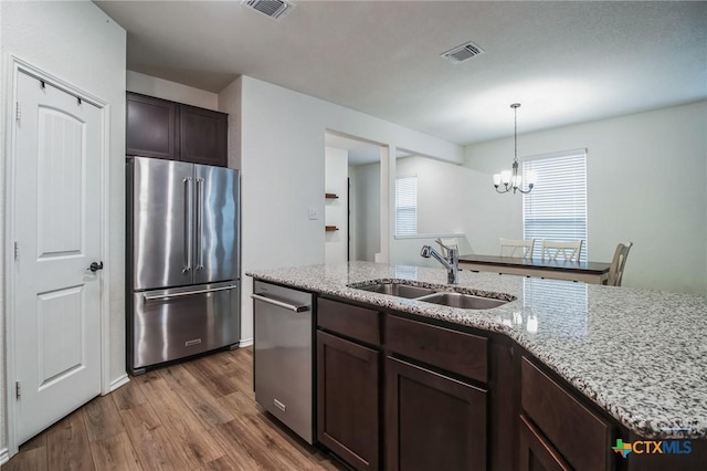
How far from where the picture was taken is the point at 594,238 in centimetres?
503

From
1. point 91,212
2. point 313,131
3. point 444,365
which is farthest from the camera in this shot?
point 313,131

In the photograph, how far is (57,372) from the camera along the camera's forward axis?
2061 mm

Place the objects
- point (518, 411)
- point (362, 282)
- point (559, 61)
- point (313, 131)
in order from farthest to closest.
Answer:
point (313, 131) > point (559, 61) > point (362, 282) > point (518, 411)

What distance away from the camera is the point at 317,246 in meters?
4.07

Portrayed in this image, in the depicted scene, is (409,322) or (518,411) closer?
(518,411)

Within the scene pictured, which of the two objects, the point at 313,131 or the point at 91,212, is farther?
the point at 313,131

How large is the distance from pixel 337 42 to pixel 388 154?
2.37 metres

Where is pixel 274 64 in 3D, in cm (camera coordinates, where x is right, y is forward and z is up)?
(-75, 321, 162)

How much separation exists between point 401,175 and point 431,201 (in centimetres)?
105

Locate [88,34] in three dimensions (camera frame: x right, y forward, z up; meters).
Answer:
(-1.80, 2.30, 1.36)

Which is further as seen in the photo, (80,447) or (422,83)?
(422,83)

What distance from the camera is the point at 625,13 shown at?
2.44 meters

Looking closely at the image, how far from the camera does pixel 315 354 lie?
67.8 inches

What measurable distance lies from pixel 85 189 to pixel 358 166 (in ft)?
21.4

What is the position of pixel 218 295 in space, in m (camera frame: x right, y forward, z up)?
(-1.27, 3.18, -0.57)

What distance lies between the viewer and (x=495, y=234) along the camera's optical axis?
239 inches

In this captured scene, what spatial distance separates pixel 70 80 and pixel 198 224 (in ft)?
4.33

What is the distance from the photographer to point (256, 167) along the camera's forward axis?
11.5 feet

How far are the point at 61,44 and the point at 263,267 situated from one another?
7.46 feet

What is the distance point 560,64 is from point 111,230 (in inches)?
163

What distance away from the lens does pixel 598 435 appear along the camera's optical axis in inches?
26.0

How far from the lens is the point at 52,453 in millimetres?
1776
